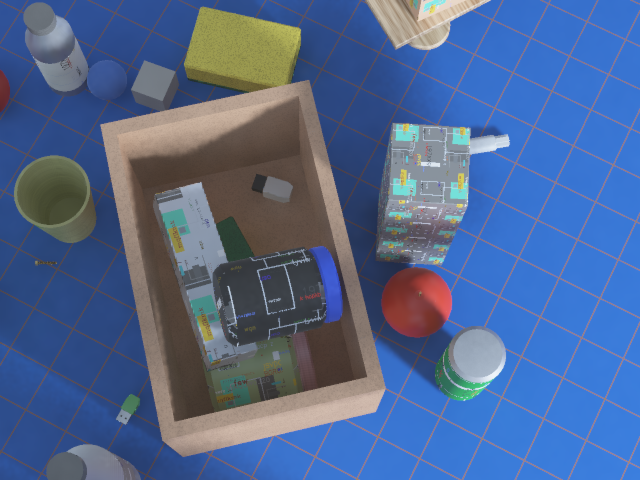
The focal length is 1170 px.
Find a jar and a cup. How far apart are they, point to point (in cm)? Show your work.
Jar: pixel (277, 294), depth ≈ 102.5 cm
Cup: pixel (56, 198), depth ≈ 123.9 cm
Difference across the image ≈ 25.8 cm
Depth difference = 123.9 − 102.5 = 21.4 cm
Straight-line distance = √(difference across the image² + depth difference²) = √(25.8² + 21.4²) = 33.5 cm
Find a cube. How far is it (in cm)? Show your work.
Pixel: (155, 86)
Opposite edges: (148, 106), (162, 67)
Size in the image = √((162 − 148)² + (106 − 67)²) = 41 px
True size ≈ 4.7 cm
Distance from the camera = focal length × true size ÷ size in the image = 1170 × 4.7 ÷ 41 = 134.1 cm
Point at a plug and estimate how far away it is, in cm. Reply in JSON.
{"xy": [488, 143], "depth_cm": 126.0}
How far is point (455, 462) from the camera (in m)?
1.182
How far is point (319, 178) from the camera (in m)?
1.082
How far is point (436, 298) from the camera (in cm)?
116.3
